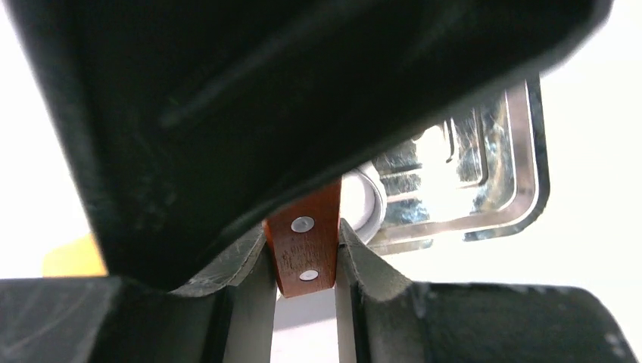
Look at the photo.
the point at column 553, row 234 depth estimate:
0.26 m.
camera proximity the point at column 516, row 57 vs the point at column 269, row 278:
The point at column 516, row 57.
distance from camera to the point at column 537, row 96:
0.25 m.
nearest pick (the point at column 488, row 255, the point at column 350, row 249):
The point at column 350, row 249.
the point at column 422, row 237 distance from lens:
0.27 m.
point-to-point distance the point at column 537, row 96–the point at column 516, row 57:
0.26 m.
